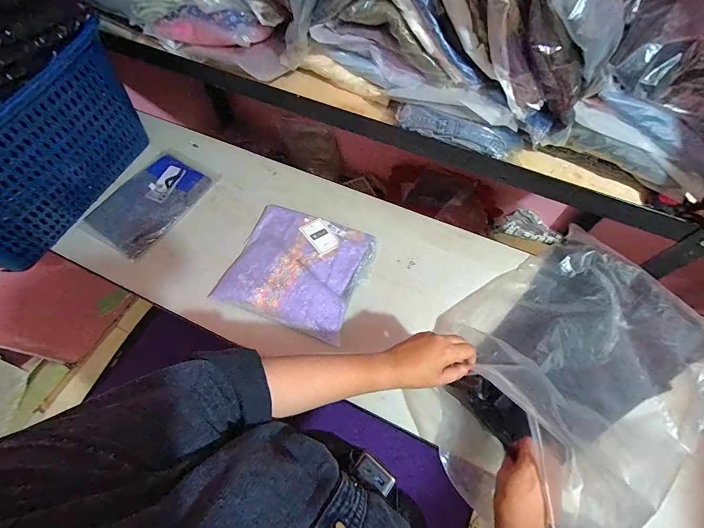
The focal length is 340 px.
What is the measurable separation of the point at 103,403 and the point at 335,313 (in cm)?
41.9

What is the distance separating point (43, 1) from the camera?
0.595m

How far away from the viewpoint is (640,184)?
0.605 metres

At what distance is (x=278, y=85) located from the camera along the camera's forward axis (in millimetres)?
786

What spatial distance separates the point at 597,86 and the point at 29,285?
1.545 m

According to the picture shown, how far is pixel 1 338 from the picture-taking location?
1.087 metres

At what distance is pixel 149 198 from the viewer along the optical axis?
0.819 meters

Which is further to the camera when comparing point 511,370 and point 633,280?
point 633,280

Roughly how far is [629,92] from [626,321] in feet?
1.353

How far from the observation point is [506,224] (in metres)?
1.238

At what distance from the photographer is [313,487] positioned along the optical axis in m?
0.303

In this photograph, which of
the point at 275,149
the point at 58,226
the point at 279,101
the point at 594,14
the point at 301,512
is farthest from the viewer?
the point at 275,149

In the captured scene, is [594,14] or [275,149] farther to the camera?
[275,149]

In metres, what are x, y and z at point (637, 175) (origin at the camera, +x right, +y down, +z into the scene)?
(0.498, -0.154, 0.597)

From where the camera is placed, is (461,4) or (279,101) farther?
(279,101)

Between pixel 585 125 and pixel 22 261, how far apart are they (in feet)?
3.705

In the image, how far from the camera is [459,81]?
0.634m

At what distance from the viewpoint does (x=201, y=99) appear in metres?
1.135

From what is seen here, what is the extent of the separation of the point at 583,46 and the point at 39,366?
1.873 m

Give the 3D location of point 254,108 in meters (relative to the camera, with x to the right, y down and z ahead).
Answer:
(-0.363, -0.580, 1.272)

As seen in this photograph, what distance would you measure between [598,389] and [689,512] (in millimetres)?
223

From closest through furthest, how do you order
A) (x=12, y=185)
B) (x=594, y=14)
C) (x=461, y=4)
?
1. (x=594, y=14)
2. (x=461, y=4)
3. (x=12, y=185)

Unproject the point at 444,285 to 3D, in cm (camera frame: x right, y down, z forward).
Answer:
(19.9, 4.6, 73.8)
